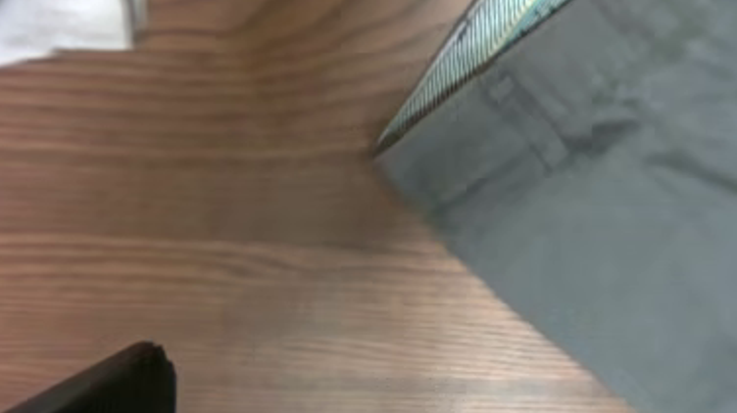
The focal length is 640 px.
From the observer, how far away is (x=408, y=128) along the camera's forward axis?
29.0cm

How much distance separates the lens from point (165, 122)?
0.302 metres

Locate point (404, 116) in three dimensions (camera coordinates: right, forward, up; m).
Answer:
(0.017, 0.289, 0.041)

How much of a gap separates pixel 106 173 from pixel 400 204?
0.444ft

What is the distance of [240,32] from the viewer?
11.26 inches

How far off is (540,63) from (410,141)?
2.70 inches

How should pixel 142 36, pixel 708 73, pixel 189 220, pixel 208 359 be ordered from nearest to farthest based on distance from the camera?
pixel 708 73
pixel 142 36
pixel 189 220
pixel 208 359

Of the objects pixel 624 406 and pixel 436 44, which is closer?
pixel 436 44

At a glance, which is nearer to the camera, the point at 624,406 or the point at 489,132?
the point at 489,132

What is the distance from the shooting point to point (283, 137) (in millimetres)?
298

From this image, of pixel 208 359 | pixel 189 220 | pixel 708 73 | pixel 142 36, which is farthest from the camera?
pixel 208 359

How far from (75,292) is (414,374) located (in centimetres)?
16.8

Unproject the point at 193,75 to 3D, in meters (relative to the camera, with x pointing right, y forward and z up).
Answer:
(-0.077, 0.294, 0.059)

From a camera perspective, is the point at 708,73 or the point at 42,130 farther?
the point at 42,130

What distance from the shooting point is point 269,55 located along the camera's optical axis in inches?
11.32

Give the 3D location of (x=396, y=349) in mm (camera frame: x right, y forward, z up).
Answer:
(15, 325, -71)

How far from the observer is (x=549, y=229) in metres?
0.297

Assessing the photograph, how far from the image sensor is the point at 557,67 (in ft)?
0.898

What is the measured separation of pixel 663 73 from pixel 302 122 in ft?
0.543

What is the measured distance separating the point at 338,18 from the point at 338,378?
177 millimetres

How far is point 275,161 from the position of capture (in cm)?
30.2

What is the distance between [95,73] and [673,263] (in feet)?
0.926

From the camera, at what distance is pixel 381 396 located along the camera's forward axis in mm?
334
